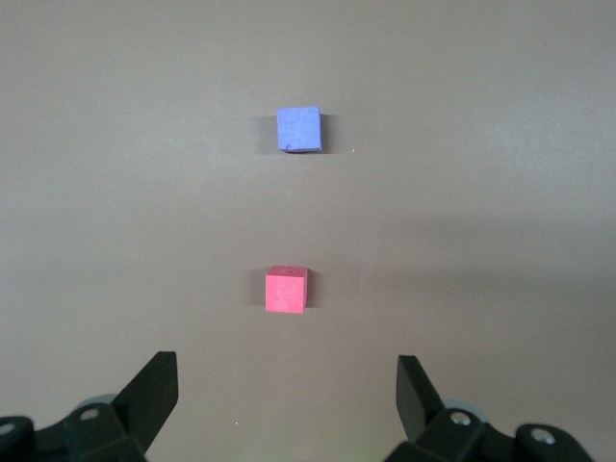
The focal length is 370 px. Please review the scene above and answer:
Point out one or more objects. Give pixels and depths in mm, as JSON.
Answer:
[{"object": "pinkish-red cube", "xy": [288, 291], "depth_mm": 578}, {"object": "purple-blue cube", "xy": [299, 130], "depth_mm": 540}]

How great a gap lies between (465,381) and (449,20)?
1.919ft

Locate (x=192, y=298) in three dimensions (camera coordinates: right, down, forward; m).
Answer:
(-0.208, 0.112, 0.655)

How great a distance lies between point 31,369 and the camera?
0.700m

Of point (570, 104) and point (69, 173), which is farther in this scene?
point (69, 173)

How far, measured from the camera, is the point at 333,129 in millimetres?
592

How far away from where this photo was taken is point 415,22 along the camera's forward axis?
558 millimetres

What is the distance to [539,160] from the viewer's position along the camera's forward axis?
0.576m

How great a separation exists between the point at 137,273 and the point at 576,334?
29.70 inches

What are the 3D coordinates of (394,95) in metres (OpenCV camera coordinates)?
(0.129, -0.216, 0.577)

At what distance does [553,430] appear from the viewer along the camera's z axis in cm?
9.9

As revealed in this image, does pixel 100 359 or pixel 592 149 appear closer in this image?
pixel 592 149

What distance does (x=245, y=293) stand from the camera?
646mm

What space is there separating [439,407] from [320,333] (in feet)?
1.791

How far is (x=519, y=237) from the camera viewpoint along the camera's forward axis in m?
0.596

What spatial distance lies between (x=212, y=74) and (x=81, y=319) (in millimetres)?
494

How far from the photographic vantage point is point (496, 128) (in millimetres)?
573

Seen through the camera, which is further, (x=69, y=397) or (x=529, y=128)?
(x=69, y=397)
